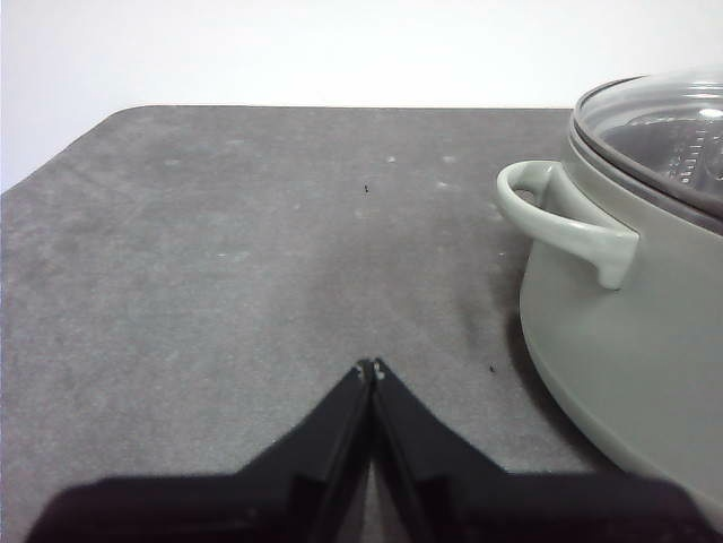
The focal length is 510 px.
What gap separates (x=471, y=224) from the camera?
1.463 feet

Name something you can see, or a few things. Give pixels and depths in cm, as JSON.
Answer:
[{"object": "small side handle", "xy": [559, 221], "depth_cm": 19.1}]

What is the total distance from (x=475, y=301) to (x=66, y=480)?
254 millimetres

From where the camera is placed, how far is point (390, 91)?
2.396 ft

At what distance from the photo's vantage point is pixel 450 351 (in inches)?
12.26

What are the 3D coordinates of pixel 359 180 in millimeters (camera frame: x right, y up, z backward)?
(-10, 93, -522)

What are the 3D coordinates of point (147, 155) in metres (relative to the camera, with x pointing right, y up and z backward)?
(-0.249, 0.130, -0.577)

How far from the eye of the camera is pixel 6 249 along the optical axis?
40.6 cm

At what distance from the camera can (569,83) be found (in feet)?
2.39

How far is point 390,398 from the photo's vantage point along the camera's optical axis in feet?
0.35

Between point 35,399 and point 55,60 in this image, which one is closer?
point 35,399

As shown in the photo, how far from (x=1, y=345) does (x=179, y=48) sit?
51.9cm

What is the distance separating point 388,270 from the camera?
383 mm

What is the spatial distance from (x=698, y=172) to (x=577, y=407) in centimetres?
17.8

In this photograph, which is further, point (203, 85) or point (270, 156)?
point (203, 85)

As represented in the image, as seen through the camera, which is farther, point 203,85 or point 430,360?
point 203,85

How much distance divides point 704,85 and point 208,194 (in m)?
0.40

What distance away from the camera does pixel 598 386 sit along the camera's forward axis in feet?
0.71
